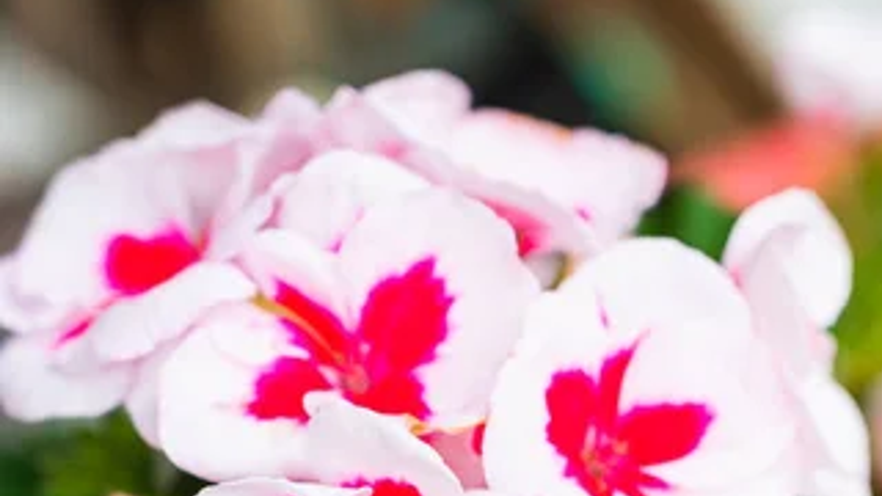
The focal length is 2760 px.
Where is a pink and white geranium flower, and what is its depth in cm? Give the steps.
Location: (348, 321)
Edges: (158, 434), (505, 227)
Span in pixels = sqrt((505 - 158)**2 + (434 - 227)**2) = 404 px
Physical span ~ 5.1 cm
Depth = focal length * physical span / span in pixels = 2760 * 5.1 / 404 = 34.8 cm
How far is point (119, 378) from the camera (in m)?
0.367
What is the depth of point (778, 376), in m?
0.363
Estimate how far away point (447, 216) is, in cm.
34.9
